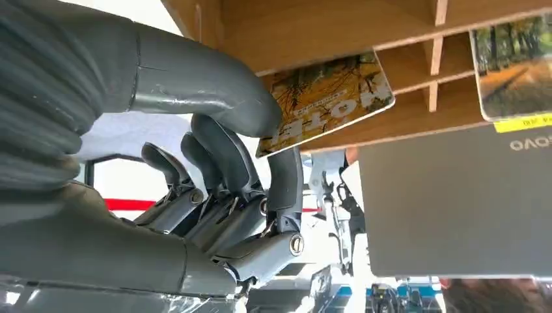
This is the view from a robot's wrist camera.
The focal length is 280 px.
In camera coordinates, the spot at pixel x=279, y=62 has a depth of 4.9 inches.
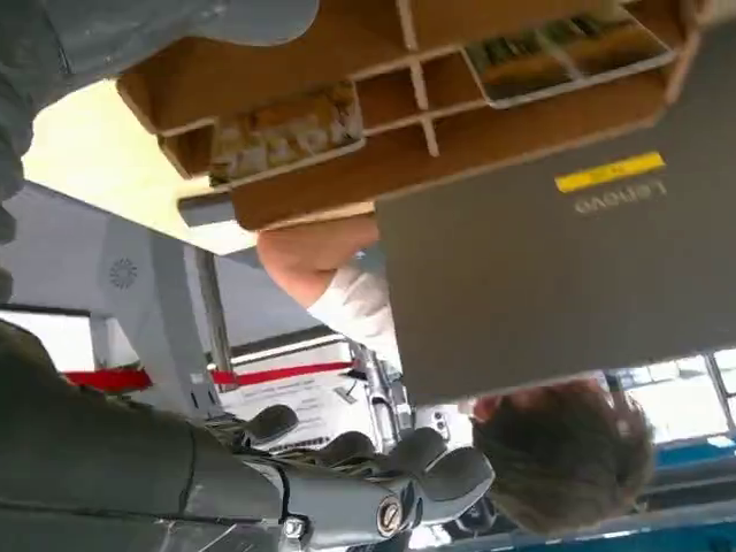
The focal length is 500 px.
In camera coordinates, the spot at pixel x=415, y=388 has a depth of 12.3 inches.
